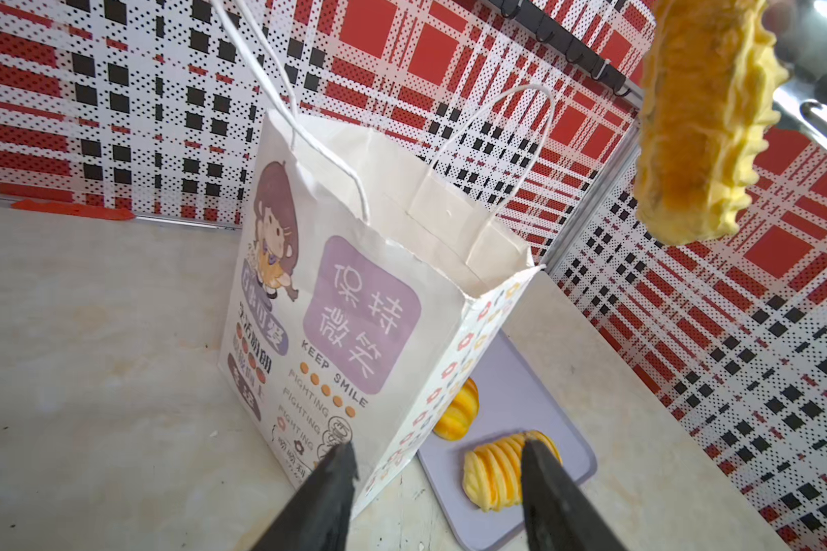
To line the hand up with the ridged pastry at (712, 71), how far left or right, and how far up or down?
14.5 centimetres right, 9.3 centimetres up
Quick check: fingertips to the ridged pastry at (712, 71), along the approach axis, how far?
13.7 centimetres
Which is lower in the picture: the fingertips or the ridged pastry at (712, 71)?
the fingertips
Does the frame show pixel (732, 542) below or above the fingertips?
below
